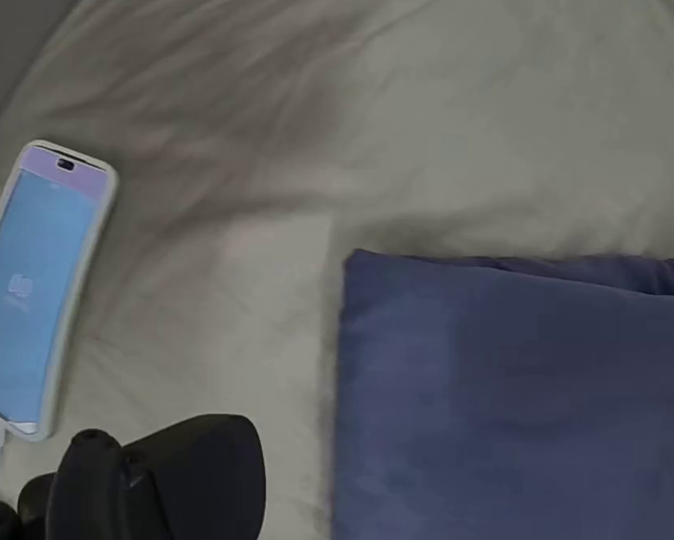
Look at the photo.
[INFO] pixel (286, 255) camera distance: 24.4 cm
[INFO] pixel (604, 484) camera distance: 20.2 cm
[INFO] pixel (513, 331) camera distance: 21.3 cm
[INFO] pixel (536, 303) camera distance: 21.5 cm
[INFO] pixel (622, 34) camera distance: 27.3 cm
